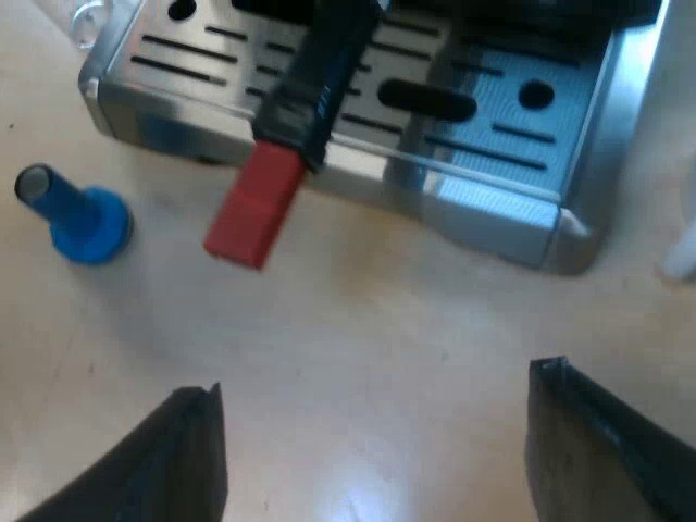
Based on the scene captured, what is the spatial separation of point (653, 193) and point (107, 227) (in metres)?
0.333

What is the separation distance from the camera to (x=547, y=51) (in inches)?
14.49

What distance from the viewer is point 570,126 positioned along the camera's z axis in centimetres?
35.2

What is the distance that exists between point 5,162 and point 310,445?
0.977 ft

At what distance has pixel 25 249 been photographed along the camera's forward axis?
0.447 metres

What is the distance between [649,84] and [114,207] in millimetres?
344

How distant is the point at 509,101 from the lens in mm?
362

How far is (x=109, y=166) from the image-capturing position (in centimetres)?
45.8

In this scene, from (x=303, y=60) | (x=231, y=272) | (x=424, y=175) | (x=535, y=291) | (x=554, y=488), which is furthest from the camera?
(x=231, y=272)

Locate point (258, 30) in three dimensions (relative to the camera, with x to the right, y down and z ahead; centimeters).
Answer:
(-6.0, -14.6, 40.3)

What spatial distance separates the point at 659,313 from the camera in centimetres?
37.2

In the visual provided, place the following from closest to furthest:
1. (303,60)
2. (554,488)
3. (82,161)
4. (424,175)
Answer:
(554,488), (303,60), (424,175), (82,161)

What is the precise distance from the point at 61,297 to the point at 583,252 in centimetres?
32.1

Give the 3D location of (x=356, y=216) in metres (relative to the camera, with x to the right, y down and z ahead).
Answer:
(-0.001, -0.036, 0.418)

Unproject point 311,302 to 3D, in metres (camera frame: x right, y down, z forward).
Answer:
(-0.028, 0.018, 0.405)

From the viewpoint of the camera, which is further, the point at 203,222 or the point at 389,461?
the point at 203,222

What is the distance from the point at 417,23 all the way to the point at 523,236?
140 mm

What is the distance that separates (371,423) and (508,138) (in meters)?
0.174

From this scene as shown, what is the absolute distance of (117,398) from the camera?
1.325ft

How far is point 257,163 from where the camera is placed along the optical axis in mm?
257

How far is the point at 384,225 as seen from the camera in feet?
1.355

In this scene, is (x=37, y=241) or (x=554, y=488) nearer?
(x=554, y=488)

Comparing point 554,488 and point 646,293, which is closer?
point 554,488
